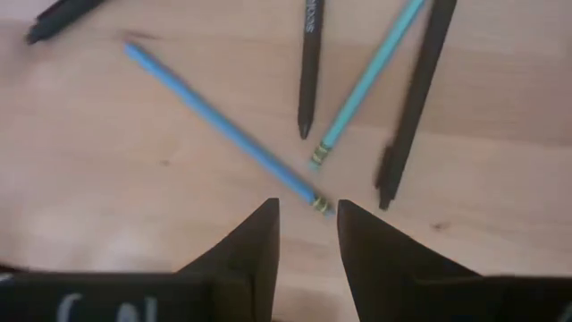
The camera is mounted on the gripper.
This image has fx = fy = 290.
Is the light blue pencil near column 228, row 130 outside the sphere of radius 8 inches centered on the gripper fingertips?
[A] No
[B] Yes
[A] No

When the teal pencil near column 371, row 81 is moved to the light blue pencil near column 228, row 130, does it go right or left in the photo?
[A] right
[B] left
[B] left

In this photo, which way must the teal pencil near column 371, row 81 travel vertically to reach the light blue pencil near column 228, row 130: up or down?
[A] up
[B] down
[B] down

